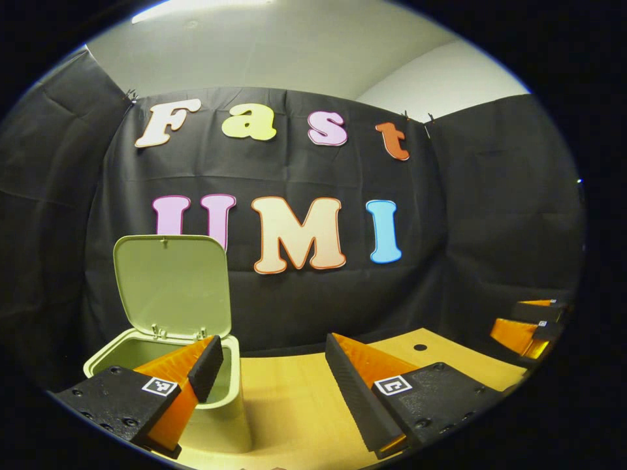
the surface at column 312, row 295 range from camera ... 70 centimetres
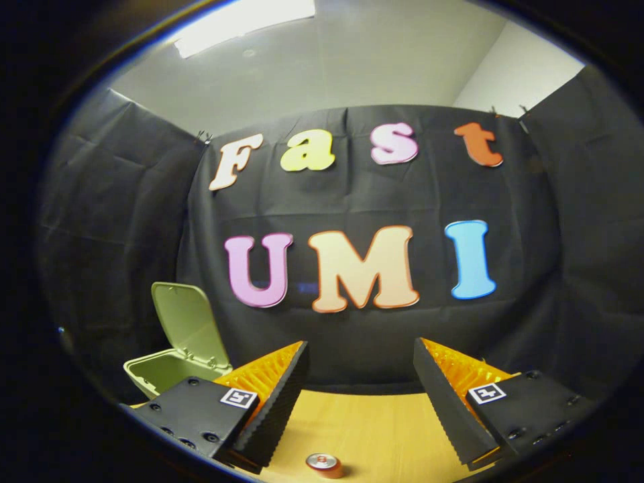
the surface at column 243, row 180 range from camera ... 91 centimetres
